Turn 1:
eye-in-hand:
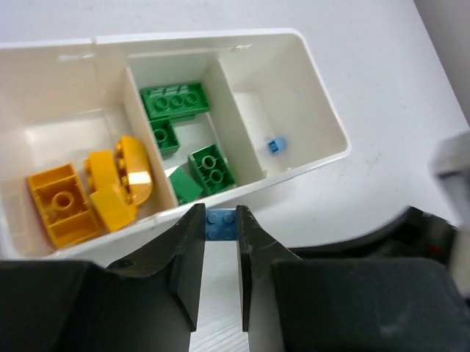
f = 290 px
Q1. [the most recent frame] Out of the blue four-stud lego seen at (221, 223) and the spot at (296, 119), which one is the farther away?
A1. the spot at (296, 119)

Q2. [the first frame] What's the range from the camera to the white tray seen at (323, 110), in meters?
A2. 0.288 metres

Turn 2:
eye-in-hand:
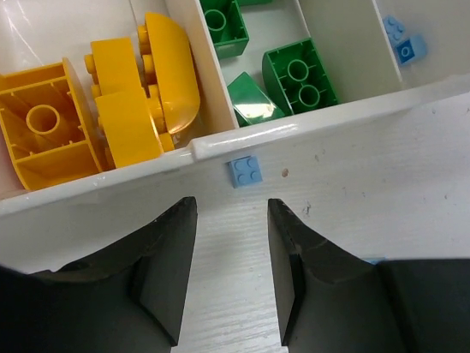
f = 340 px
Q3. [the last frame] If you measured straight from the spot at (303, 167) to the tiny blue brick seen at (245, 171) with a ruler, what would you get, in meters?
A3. 0.042 metres

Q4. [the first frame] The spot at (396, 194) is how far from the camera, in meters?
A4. 0.424 metres

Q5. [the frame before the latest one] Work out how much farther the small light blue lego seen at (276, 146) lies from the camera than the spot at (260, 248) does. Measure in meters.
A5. 0.251 metres

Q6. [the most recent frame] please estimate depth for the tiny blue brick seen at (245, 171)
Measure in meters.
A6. 0.197 metres

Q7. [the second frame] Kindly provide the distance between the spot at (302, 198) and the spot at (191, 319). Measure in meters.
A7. 0.096 metres

